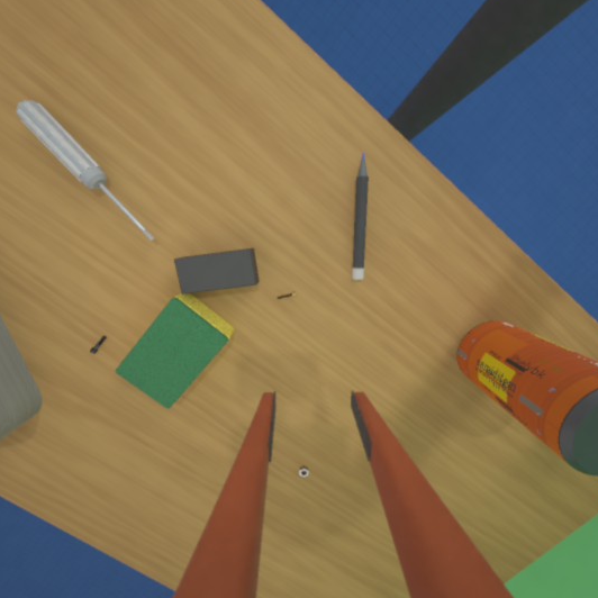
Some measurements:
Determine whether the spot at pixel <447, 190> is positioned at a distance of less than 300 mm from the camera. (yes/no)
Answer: yes
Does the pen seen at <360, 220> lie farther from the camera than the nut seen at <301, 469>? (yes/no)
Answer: no
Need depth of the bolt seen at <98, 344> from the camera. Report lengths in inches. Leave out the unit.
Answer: 10.9
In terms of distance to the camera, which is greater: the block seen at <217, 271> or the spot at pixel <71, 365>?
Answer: spot at pixel <71, 365>
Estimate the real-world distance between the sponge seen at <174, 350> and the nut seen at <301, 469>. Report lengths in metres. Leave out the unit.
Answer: 0.193
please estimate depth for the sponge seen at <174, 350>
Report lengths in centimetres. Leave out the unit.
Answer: 25.0
